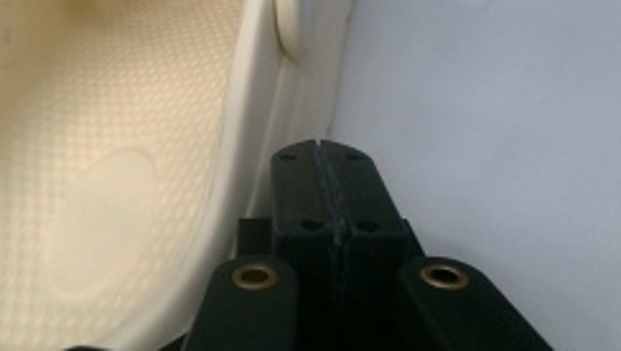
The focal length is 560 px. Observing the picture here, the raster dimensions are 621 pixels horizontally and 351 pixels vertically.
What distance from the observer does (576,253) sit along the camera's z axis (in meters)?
0.142

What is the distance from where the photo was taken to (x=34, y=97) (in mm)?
175

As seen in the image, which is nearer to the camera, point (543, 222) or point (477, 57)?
point (543, 222)

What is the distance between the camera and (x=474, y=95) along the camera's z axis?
0.179m

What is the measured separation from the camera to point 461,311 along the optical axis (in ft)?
0.216

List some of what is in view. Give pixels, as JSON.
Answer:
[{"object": "cream clog", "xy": [92, 176]}]

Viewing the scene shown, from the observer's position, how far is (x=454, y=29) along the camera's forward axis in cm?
20.1

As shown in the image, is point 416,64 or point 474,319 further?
point 416,64

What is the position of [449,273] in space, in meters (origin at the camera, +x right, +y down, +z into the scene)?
(0.018, 0.013, 0.074)

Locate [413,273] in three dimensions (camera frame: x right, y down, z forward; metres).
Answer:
(0.013, 0.013, 0.073)

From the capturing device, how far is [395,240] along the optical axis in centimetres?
7.8

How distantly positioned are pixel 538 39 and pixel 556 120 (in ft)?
0.128

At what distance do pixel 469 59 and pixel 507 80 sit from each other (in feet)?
0.049

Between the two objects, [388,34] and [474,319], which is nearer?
[474,319]

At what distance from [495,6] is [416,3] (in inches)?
1.10

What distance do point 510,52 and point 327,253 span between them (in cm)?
14.0

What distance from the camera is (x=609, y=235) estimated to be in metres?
0.144

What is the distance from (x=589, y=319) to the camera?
13.1 centimetres
